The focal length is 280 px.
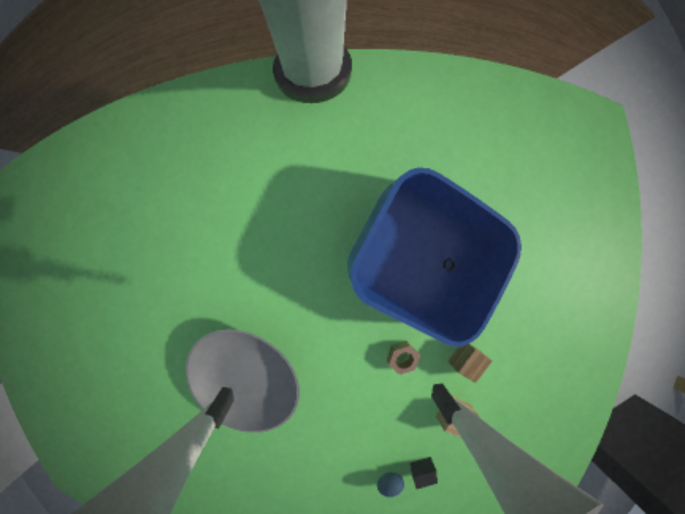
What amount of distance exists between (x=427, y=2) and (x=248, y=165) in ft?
1.27

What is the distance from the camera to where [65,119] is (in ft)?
1.35

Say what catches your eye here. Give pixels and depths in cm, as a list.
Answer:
- bowl [248, 376]: 30.8 cm
- nut [408, 362]: 30.8 cm
- ball [390, 484]: 29.8 cm
- bin [422, 256]: 30.3 cm
- block [470, 362]: 28.4 cm

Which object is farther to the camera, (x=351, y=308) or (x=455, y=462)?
(x=455, y=462)

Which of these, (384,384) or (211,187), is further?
(384,384)

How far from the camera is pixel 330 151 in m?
0.29

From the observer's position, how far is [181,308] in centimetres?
30.2

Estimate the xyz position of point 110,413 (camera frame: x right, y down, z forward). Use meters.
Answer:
(-0.391, 0.262, 0.313)

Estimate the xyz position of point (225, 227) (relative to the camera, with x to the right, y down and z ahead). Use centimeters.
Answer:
(-12.9, -3.3, 29.7)

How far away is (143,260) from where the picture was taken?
29.6 centimetres

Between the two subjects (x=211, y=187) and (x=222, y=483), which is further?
(x=222, y=483)

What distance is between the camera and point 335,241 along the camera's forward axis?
0.990ft

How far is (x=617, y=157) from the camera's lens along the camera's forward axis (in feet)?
0.99

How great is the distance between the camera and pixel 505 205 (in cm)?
30.4

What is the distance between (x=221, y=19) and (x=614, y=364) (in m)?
0.91

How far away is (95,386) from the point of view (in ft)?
1.01

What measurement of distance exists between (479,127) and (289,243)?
0.27 m

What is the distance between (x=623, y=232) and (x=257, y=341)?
1.929 feet
